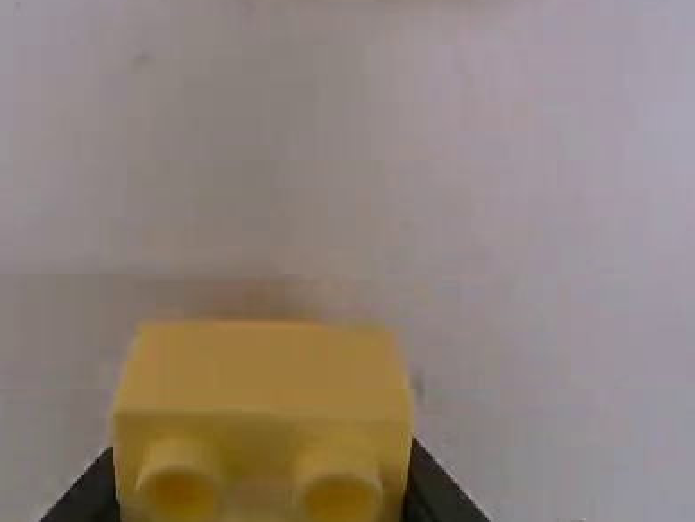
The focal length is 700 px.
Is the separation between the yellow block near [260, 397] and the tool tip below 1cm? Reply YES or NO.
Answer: NO
